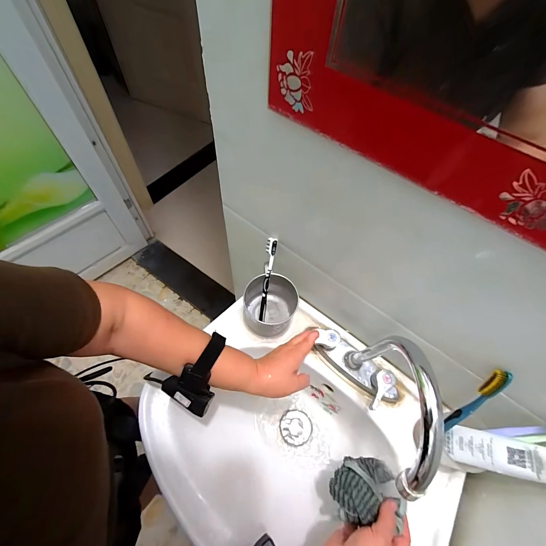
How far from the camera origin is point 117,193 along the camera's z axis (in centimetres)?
117.3

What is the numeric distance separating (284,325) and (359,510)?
0.279 metres

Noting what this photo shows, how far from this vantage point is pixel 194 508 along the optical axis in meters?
0.387

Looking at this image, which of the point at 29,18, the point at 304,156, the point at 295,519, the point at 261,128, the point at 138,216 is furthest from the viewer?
the point at 138,216

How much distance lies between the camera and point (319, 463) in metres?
0.513

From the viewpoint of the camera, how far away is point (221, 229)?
169.5 centimetres

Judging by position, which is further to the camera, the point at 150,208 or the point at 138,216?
the point at 150,208

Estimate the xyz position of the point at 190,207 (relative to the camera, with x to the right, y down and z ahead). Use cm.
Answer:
(-48.9, -38.7, 165.3)

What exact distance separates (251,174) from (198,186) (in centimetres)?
132.3

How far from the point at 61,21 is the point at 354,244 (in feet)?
3.903

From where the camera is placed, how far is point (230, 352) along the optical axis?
38.4cm

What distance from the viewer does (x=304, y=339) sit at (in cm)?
44.6

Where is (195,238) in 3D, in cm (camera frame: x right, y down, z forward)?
(-46.7, -20.6, 168.7)

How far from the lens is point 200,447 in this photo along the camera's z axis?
1.484 ft

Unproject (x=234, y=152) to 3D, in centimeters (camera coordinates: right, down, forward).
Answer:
(-5.5, -17.2, 40.6)

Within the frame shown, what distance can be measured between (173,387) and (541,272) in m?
0.422

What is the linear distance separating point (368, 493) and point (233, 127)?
20.24 inches

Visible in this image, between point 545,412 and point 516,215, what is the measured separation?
0.920 ft

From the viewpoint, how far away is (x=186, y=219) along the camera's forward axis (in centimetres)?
167.1

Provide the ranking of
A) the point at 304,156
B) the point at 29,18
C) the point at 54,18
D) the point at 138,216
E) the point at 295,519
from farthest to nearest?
the point at 138,216
the point at 54,18
the point at 29,18
the point at 295,519
the point at 304,156

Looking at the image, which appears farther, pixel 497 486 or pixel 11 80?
pixel 11 80

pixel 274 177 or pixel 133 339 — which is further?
pixel 274 177

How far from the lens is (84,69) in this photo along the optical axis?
3.399ft
